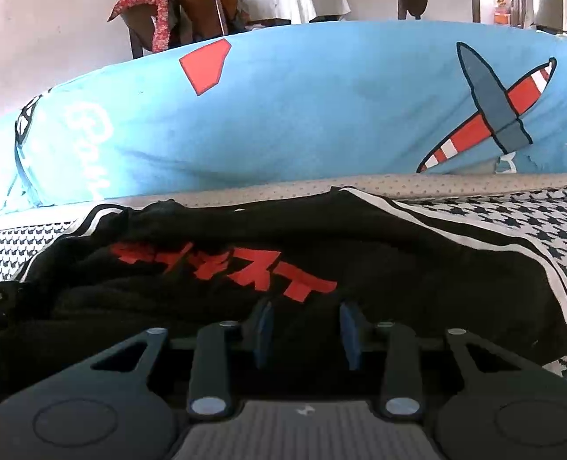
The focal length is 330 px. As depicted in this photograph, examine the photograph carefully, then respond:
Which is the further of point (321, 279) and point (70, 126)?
point (70, 126)

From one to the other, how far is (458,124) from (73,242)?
0.392 meters

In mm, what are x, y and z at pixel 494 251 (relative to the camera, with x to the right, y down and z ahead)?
(155, 16, 207)

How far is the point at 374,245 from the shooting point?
0.240 meters

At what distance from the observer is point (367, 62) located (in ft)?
0.928

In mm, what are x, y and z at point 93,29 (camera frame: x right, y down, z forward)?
(-1076, -1100, 1345)

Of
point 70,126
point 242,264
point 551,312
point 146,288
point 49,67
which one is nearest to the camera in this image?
point 551,312

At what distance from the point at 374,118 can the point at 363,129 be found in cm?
1.6

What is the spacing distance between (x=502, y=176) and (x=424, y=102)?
4.53 inches

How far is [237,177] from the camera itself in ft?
1.148

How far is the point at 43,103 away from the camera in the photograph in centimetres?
36.5

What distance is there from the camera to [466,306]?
0.180 m

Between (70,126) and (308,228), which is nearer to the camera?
(308,228)

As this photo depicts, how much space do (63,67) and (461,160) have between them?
1817mm

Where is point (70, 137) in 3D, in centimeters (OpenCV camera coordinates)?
(-29.1, -12.4, 36.5)

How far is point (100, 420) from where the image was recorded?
0.048 m

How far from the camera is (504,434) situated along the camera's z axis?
1.58 inches

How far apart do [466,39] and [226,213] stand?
292 millimetres

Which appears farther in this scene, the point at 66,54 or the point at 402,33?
the point at 66,54

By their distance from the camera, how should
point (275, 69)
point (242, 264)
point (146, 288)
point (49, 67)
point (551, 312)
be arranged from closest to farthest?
point (551, 312) → point (146, 288) → point (242, 264) → point (275, 69) → point (49, 67)

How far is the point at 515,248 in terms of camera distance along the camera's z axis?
20.0 cm

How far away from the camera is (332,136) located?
0.315m

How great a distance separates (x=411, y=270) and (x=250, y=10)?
5.850 ft
